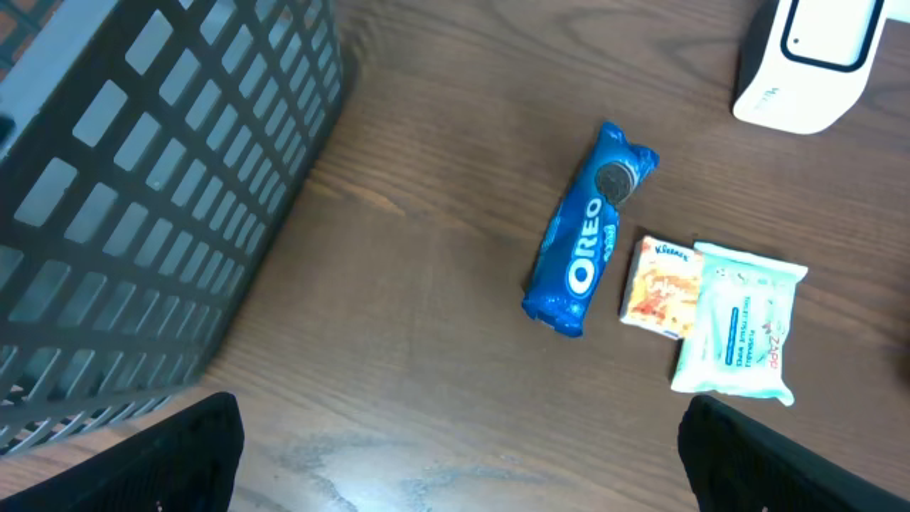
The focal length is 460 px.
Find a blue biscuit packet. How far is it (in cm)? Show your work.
Position in the image: (579, 241)
Endpoints: (556, 215), (615, 241)
Size in the image = √((615 - 556)² + (241 - 215)²) = 64 px
Actual size ≈ 5.4 cm
Depth = focal length × actual size / size in the image = 460 × 5.4 / 64 = 38.8 cm
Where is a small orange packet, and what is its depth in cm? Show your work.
Position in the image: (664, 272)
Endpoints: (654, 330), (674, 245)
Size in the image = √((674 - 654)² + (330 - 245)²) = 87 px
Actual size ≈ 7.0 cm
Depth = focal length × actual size / size in the image = 460 × 7.0 / 87 = 37.0 cm
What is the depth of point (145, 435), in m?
0.074
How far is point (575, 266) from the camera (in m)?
0.374
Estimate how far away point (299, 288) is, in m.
0.400
